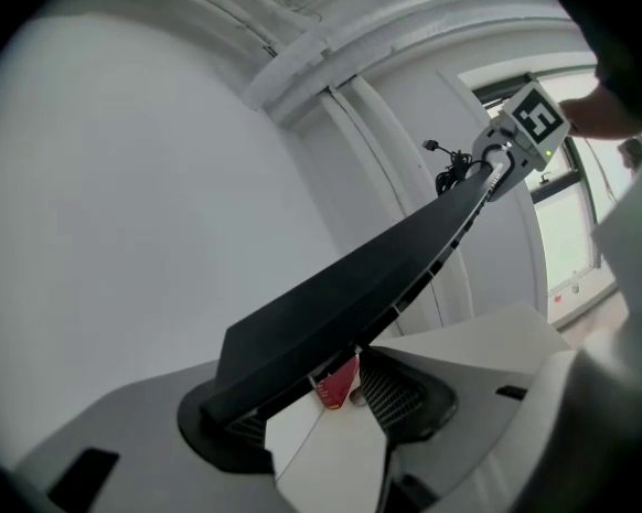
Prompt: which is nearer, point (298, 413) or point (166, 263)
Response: Point (166, 263) is the nearer one.

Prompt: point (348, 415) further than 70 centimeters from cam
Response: No

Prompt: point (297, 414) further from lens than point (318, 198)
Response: No

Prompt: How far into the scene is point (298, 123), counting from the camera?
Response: Close to 100.6 centimeters.

